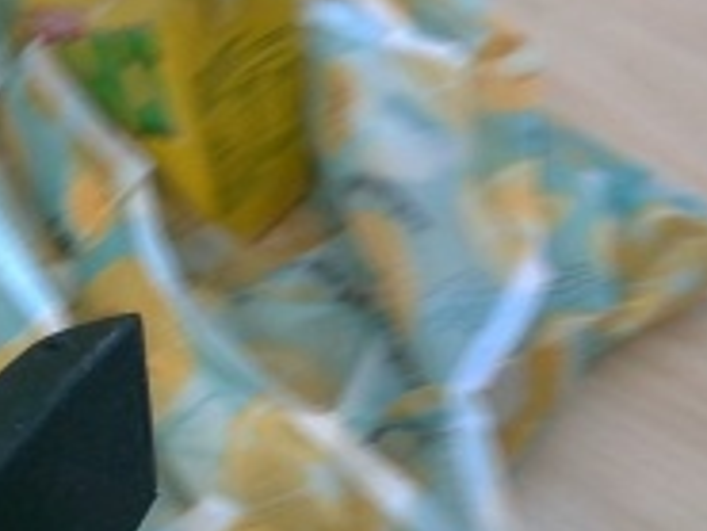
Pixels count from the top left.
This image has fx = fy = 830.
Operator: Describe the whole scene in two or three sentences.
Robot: A blurry close-up shows crumpled, patterned material in teal and yellow-orange with pale edges, lying on a light wood-like surface. A yellow item with a green patch stands among it near the top. A dark, angular piece juts in at the lower left.
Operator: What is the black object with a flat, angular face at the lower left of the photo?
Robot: It appears to be part of the robot's gripper.
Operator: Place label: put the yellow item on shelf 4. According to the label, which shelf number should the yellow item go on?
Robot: Shelf 4
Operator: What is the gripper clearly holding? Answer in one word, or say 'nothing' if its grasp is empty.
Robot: Nothing
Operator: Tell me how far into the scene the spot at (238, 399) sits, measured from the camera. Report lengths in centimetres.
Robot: roughly 19.3 cm
